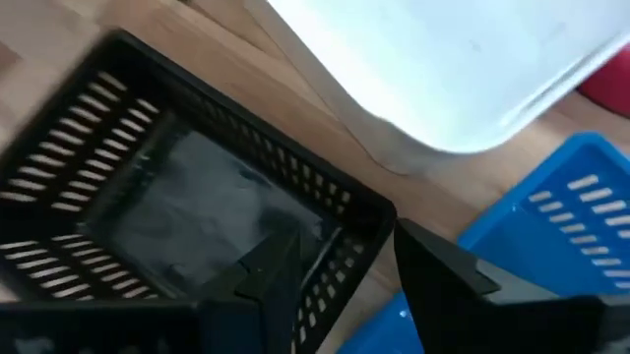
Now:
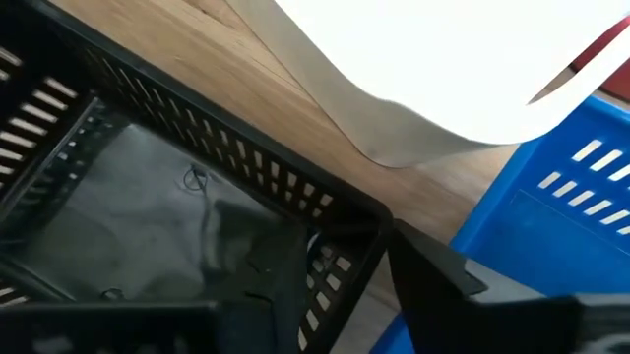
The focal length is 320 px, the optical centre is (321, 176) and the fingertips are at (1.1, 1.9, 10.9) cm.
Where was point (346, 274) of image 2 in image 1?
[359, 256]
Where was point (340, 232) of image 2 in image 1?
[357, 224]
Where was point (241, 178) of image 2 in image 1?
[281, 179]
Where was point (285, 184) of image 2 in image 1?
[315, 184]
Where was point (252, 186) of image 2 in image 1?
[289, 185]
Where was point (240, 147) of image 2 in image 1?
[280, 153]
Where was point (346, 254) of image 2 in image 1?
[360, 241]
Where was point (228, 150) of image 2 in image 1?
[271, 156]
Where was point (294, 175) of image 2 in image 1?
[321, 176]
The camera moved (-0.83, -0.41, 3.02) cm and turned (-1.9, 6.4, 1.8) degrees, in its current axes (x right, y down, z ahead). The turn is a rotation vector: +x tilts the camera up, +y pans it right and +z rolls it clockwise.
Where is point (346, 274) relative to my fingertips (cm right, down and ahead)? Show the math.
Same point in image 1: (359, 256)
Lens distortion: small
Corrected for the turn = (359, 256) rotated by (1.9, -6.4, -1.8) degrees = (325, 244)
Disparity in y = 244 - 274 = -30 px
Pixels from centre = 244 - 176 = 68 px
Depth = (focal length * move down - pixels from centre * move ahead) / disparity = (320 * (-0.41) - 68 * 3.02) / (-30) = (-131.2 - 205.36) / (-30) = -336.56 / (-30) = 11.2 cm
Right of the camera = (x - centre x) * depth / focal length = (346 - 321) * 11.2 / 320 = 0.9 cm
Down from the camera = (y - centre y) * depth / focal length = (274 - 176) * 11.2 / 320 = 3.4 cm
From the fingertips = (right, down, depth) - fingertips = (0.9, 3.4, 11.2) - (1.1, 1.9, 10.9) = (-0.2, 1.5, 0.3) cm
Is that point where the fingertips would close? maybe
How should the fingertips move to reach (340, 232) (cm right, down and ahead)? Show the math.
Same point in image 1: (357, 224)
Lens distortion: small
Corrected for the turn = (357, 224) rotated by (1.9, -6.4, -1.8) degrees = (322, 212)
Disparity in y = 212 - 232 = -20 px
Pixels from centre = 212 - 176 = 36 px
Depth = (focal length * move down - pixels from centre * move ahead) / disparity = (320 * (-0.41) - 36 * 3.02) / (-20) = (-131.2 - 108.72) / (-20) = -239.92 / (-20) = 12.0 cm
Right of the camera = (x - centre x) * depth / focal length = (340 - 321) * 12.0 / 320 = 0.7 cm
Down from the camera = (y - centre y) * depth / focal length = (232 - 176) * 12.0 / 320 = 2.1 cm
From the fingertips = (right, down, depth) - fingertips = (0.7, 2.1, 12.0) - (1.1, 1.9, 10.9) = (-0.4, 0.2, 1.1) cm
Is that point where the fingertips would close? maybe
